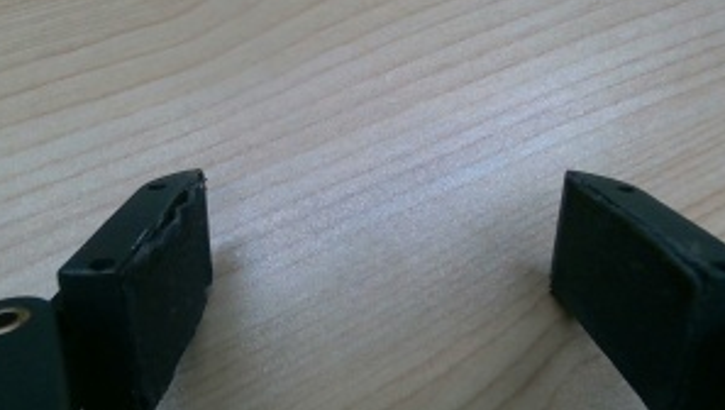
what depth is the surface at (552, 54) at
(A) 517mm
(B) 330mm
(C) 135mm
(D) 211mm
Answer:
(C) 135mm
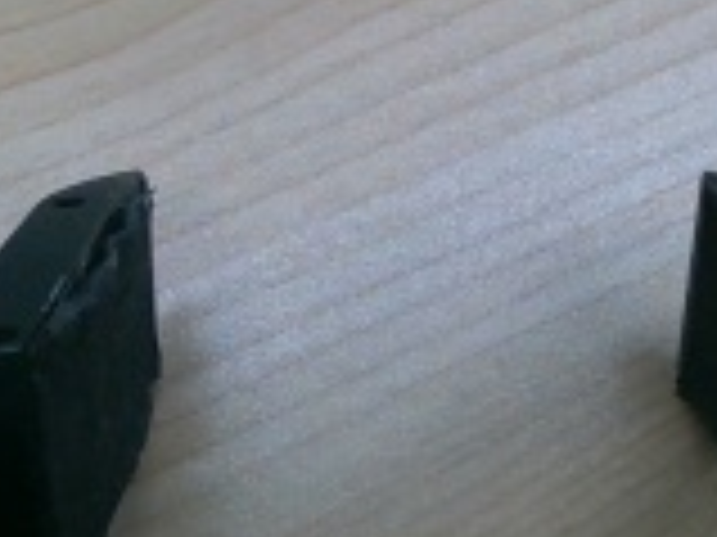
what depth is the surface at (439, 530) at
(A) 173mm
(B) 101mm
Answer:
(B) 101mm
